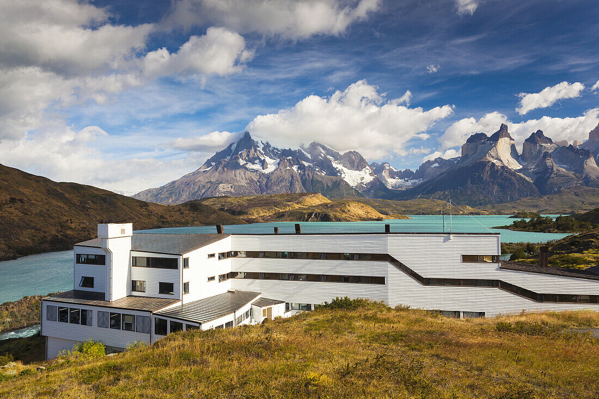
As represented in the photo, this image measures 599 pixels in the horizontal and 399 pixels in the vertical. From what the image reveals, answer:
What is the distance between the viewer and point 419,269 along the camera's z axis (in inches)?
1508

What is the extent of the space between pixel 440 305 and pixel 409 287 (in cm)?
406

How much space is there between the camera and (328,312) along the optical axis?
33.9 m

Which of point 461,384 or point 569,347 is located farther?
point 569,347

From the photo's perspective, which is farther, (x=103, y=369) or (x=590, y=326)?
(x=590, y=326)

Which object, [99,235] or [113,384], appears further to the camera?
[99,235]

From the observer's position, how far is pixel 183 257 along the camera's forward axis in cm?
3528

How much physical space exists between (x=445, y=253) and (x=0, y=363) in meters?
48.7

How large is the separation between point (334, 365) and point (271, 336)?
243 inches

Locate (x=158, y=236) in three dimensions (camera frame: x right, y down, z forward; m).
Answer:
(-19.15, 5.04, 43.38)

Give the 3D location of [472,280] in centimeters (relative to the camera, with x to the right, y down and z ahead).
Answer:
(2018, 941, 3722)

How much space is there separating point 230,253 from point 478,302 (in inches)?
1236

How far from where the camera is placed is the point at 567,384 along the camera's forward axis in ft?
40.2

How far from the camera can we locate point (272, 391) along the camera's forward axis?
10703 mm

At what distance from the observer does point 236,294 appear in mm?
41844

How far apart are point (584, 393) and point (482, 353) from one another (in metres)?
4.83

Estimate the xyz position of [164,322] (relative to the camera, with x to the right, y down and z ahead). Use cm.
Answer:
(-1311, 1197, 3103)

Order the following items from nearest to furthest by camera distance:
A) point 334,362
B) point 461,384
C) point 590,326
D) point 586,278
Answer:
1. point 461,384
2. point 334,362
3. point 590,326
4. point 586,278

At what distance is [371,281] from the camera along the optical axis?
3953 centimetres

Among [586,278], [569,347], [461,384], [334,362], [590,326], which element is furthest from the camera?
[586,278]

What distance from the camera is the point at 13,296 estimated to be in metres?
65.9

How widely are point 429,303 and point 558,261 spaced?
46257mm

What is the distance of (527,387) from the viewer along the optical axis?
462 inches
